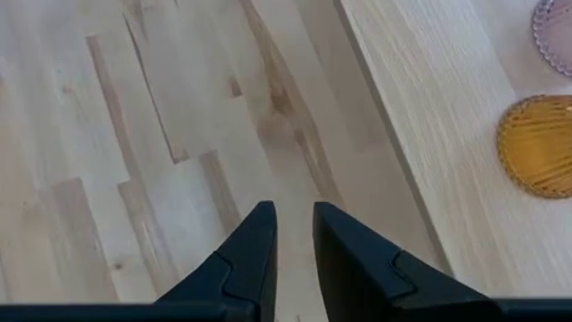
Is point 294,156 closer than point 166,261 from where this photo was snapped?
No

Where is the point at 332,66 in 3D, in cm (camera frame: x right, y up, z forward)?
(4.8, 9.9, 41.6)

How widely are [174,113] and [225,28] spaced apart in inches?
4.14

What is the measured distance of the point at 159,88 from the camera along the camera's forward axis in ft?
1.284

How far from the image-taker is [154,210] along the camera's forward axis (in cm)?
37.3

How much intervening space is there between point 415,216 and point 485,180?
0.148 metres

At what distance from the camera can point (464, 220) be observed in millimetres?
251

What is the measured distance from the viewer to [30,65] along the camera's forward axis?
0.380 m

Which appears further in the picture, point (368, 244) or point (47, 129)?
point (47, 129)

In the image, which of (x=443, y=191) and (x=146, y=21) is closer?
(x=443, y=191)

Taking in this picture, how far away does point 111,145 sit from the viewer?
37.7 centimetres

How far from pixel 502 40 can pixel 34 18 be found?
0.426 meters

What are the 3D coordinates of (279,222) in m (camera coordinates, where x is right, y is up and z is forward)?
(-0.006, -0.060, 0.384)

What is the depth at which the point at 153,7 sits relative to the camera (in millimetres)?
404

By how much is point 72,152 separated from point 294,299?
0.256 meters

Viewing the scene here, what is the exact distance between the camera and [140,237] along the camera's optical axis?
0.367m

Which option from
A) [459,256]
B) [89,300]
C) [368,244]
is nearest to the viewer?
[368,244]

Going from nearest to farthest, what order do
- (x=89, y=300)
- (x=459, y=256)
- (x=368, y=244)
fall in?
(x=368, y=244) → (x=459, y=256) → (x=89, y=300)

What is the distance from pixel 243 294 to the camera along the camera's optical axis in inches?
2.37

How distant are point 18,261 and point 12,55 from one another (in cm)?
20.4

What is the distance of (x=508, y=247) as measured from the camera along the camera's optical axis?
25.1 centimetres

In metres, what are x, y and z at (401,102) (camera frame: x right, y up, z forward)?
(0.075, 0.038, 0.261)

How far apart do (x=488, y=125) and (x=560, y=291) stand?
110 millimetres
